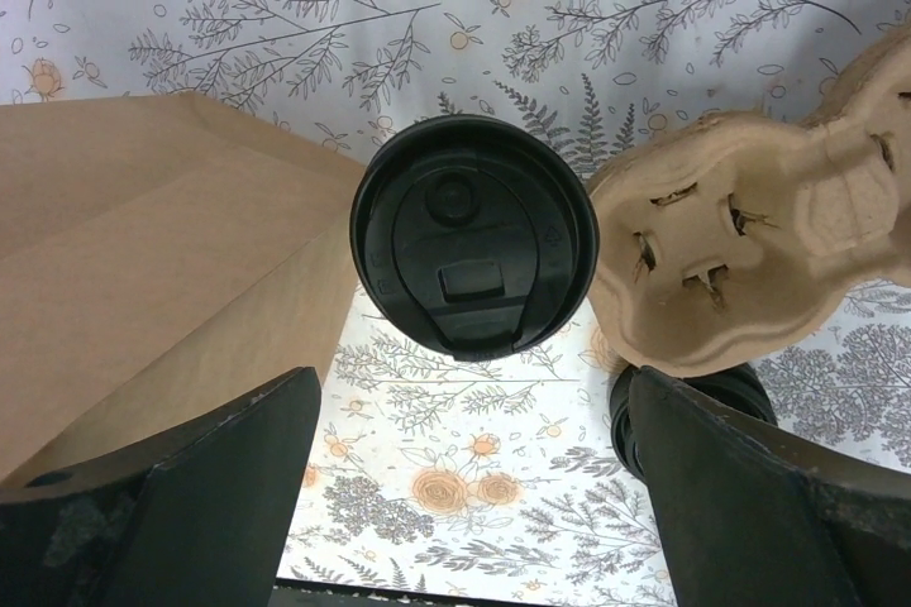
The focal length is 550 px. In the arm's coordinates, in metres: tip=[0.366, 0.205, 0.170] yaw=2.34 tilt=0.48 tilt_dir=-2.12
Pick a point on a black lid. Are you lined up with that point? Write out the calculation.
Black lid: pixel (475, 233)
Going straight down, the gripper lands at: (490, 309)
Gap right in the image ≈ -0.005 m
Gap up in the image ≈ 0.027 m
Image right, in the arm's axes = (cos(yaw), sin(yaw)) = (cos(2.34), sin(2.34)) = (-0.696, 0.718)
Image up, in the arm's axes = (-sin(yaw), cos(yaw)) = (-0.718, -0.696)
Move = gap right * image right + gap up * image up = -0.005 * (-0.696, 0.718) + 0.027 * (-0.718, -0.696) = (-0.016, -0.022) m
Goal = tip + move = (0.366, 0.205) + (-0.016, -0.022) = (0.350, 0.183) m
Distance to move = sqrt((-0.016)^2 + (-0.022)^2) = 0.027 m
Lined up (within 0.02 m)? 0.027 >= 0.02, so no
